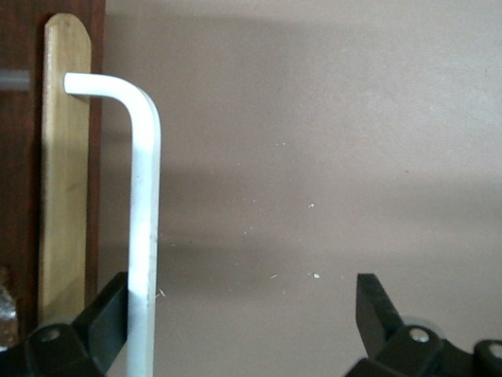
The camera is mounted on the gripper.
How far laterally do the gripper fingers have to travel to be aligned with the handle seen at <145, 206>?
33mm to the left.
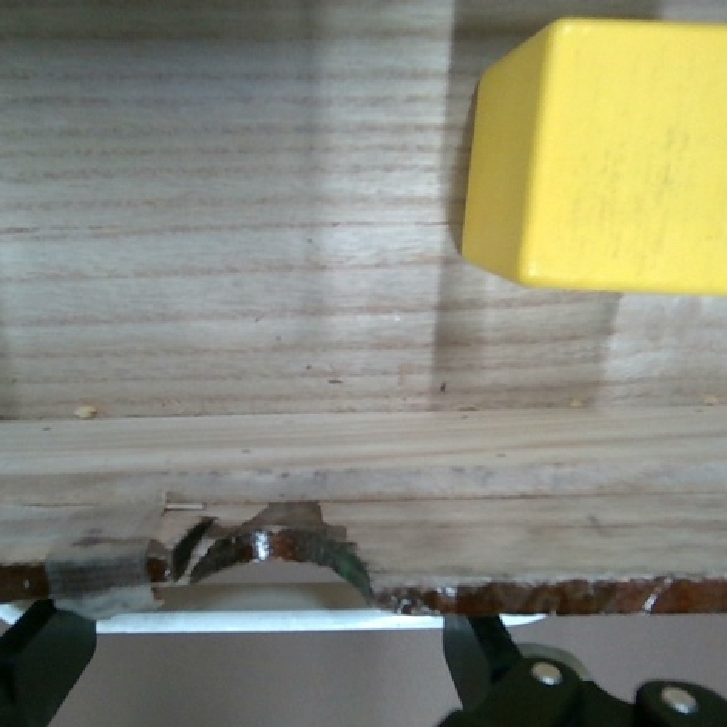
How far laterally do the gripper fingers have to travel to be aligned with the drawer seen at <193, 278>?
23mm to the left.
